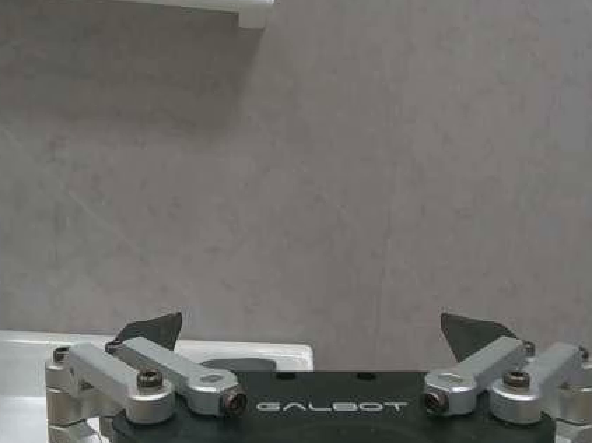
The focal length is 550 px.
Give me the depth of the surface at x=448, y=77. about 62.8 cm
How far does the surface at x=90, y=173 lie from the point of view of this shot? about 59.9 cm
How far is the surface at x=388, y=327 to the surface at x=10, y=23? about 55.3 cm
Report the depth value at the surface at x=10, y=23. about 55.8 cm
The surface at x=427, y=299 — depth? about 68.0 cm
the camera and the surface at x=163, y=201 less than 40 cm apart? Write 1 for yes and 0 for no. 0
